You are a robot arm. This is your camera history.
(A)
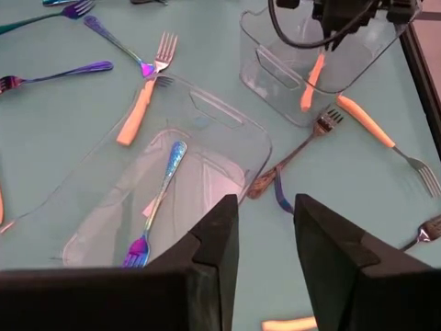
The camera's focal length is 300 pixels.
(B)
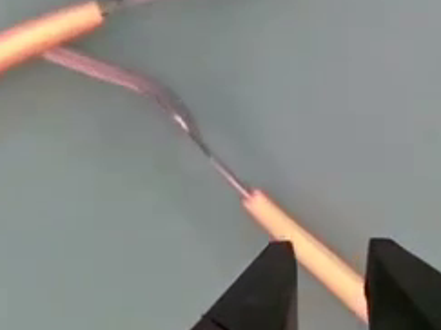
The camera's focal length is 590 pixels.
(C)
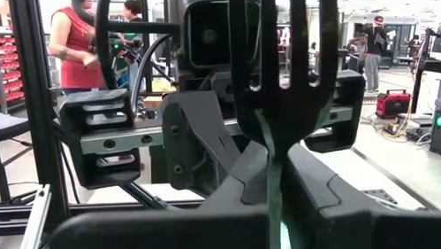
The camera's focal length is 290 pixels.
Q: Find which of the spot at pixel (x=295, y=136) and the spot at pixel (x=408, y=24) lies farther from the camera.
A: spot at pixel (x=408, y=24)
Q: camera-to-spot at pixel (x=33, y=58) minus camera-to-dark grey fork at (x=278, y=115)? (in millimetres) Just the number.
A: 453
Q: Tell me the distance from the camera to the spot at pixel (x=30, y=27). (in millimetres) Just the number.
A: 520
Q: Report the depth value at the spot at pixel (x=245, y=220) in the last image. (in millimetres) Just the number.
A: 37
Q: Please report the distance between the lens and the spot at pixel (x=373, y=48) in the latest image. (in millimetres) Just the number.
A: 4338
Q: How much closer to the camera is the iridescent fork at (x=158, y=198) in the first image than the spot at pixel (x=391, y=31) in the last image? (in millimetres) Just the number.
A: 3861
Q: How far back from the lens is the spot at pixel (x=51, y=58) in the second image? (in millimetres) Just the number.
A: 228
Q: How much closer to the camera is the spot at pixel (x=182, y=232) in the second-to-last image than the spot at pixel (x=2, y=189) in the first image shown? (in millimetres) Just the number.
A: 148
